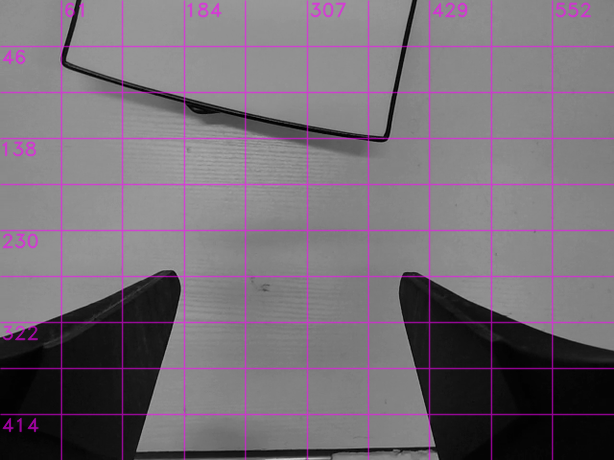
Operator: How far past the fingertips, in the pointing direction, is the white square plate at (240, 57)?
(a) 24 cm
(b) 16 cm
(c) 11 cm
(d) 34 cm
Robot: b
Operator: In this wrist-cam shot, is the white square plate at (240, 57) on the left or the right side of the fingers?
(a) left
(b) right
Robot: a
